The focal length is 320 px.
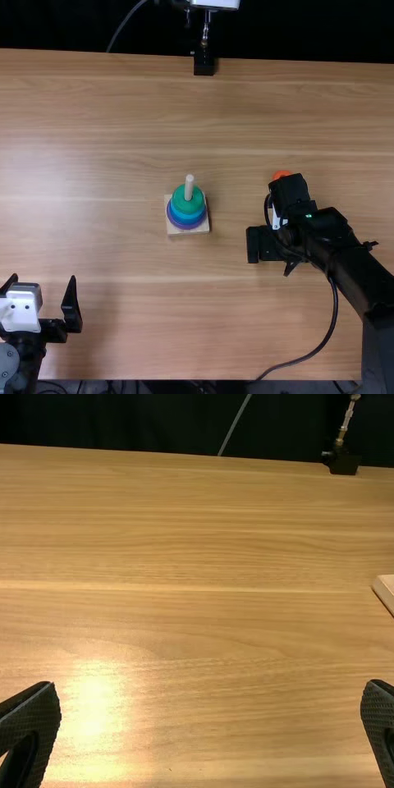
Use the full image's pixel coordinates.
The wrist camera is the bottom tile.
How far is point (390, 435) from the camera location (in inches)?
22.75

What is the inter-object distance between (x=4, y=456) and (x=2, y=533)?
0.234 meters

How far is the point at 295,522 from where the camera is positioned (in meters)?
0.420

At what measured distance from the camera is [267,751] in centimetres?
20.4

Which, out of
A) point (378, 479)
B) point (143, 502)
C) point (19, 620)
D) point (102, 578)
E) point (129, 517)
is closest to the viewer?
point (19, 620)

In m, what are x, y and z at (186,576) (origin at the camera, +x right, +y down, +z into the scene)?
(-0.011, -0.015, 0.327)

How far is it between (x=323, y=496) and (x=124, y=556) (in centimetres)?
32.4

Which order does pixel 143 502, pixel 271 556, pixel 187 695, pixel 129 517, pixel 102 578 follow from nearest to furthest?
pixel 187 695, pixel 102 578, pixel 271 556, pixel 129 517, pixel 143 502

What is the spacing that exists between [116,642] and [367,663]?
0.677ft

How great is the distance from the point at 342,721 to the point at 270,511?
0.295 metres

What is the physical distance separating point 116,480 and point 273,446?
300 mm

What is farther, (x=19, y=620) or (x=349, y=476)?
(x=349, y=476)

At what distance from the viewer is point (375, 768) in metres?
0.199

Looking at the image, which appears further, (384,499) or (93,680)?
(384,499)

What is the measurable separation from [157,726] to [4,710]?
0.515 feet

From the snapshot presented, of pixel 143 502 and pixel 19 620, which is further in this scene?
pixel 143 502

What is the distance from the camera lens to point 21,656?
0.811ft

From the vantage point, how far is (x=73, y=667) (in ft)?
0.795

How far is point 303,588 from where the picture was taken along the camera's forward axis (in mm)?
324

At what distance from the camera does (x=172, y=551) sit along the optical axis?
14.05 inches

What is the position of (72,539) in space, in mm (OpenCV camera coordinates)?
(-139, -58, 363)

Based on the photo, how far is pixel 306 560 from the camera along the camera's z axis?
0.359 m

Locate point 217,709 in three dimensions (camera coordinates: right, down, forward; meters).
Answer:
(0.015, 0.083, 0.224)
